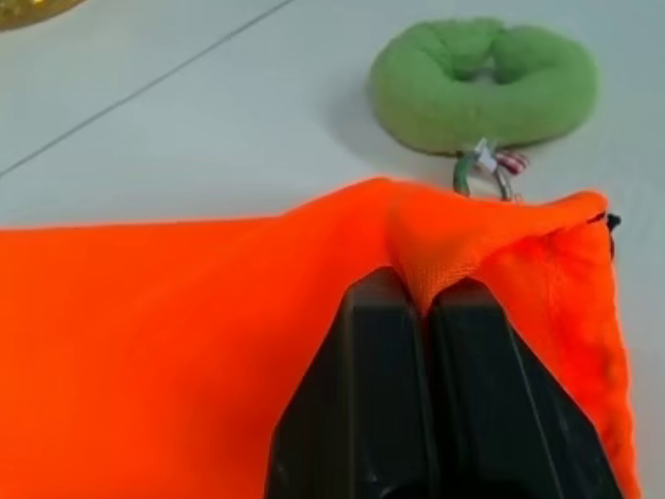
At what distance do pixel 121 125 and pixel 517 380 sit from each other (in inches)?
8.72

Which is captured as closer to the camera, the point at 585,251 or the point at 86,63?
the point at 585,251

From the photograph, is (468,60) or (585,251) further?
(468,60)

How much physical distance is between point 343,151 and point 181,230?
0.064 m

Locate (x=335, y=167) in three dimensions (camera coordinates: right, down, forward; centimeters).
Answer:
(0.1, -2.6, 22.0)

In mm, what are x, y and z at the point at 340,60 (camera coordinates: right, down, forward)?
(3, -71, 258)

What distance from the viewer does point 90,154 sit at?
0.250m

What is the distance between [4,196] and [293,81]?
4.35 inches

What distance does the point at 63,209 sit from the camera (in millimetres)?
232

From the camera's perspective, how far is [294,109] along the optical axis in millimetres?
244

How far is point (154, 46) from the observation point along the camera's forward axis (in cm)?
29.0

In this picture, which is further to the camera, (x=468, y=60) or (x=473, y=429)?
(x=468, y=60)

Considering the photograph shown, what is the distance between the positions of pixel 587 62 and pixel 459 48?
0.040 metres

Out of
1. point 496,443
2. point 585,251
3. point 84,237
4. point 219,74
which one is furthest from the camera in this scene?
point 219,74

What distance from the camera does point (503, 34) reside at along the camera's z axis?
0.224 m

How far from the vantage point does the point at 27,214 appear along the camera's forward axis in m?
0.234

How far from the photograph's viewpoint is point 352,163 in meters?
0.220

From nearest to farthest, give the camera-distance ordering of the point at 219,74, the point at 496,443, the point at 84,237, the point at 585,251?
1. the point at 496,443
2. the point at 585,251
3. the point at 84,237
4. the point at 219,74

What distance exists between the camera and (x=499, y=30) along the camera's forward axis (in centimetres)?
22.6

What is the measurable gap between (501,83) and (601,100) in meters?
0.032

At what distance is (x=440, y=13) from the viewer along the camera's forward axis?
10.50 inches

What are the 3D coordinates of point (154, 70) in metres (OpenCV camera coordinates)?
(-0.071, -0.072, 0.278)

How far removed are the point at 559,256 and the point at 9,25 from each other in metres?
0.291
